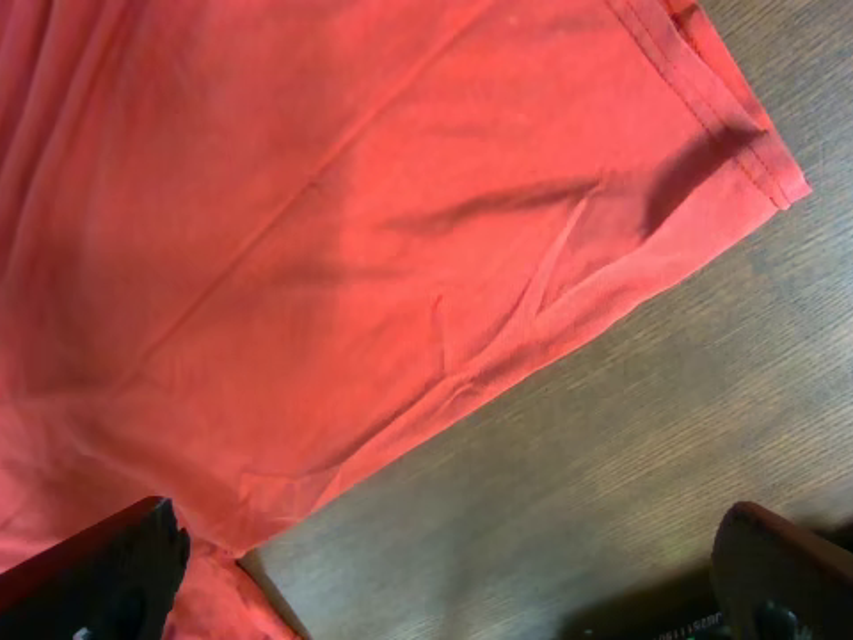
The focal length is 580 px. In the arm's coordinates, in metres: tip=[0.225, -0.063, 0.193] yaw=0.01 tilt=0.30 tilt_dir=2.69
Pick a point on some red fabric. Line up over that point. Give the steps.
Red fabric: at (269, 216)
Where the gripper would land: (560, 274)
Offset right in the image ≈ -0.157 m
Offset up in the image ≈ 0.023 m
Image right, in the arm's axes = (cos(yaw), sin(yaw)) = (cos(0.01), sin(0.01)) = (1.000, 0.010)
Image up, in the arm's axes = (-sin(yaw), cos(yaw)) = (-0.010, 1.000)
Move = offset right * image right + offset up * image up = -0.157 * (1.000, 0.010) + 0.023 * (-0.010, 1.000) = (-0.157, 0.021) m
Target = tip + move = (0.225, -0.063) + (-0.157, 0.021) = (0.068, -0.042) m
Distance to move = sqrt((-0.157)^2 + 0.021^2) = 0.158 m
Already lined up (within 0.02 m)? 0.158 >= 0.02, so no
